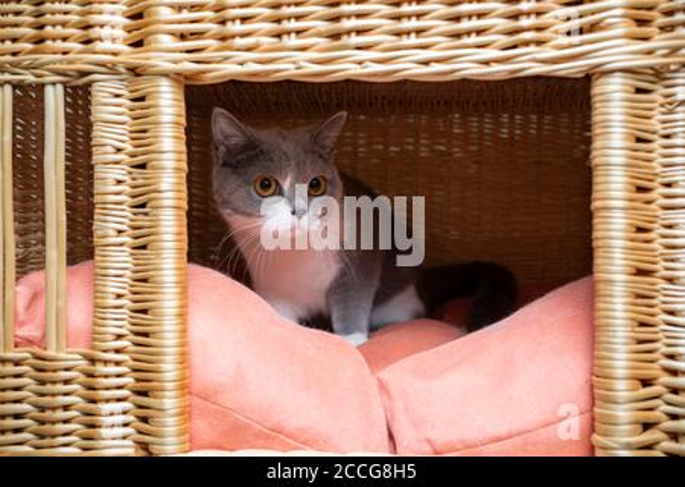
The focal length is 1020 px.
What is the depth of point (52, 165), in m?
0.64
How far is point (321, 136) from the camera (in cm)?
86.0
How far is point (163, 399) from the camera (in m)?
0.64
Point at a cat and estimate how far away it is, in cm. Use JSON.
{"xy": [328, 270], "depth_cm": 86.5}
